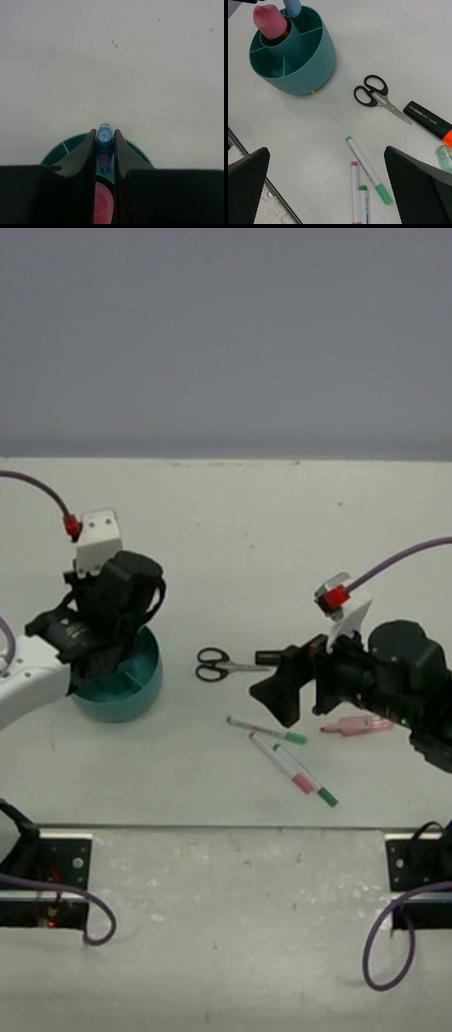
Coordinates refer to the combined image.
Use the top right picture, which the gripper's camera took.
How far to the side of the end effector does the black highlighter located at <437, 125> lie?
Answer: The TCP must translate sideways to align with the black highlighter located at <437, 125>, by 16.4 cm right.
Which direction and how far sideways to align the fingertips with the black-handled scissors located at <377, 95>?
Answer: With respect to the gripper tips, the lateral displacement of the black-handled scissors located at <377, 95> is 8.9 cm right.
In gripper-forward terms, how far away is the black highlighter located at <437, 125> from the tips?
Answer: The gripper's remaining advance to be level with the black highlighter located at <437, 125> is 10.3 cm.
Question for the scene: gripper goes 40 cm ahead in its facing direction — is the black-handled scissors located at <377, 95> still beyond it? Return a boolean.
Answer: false
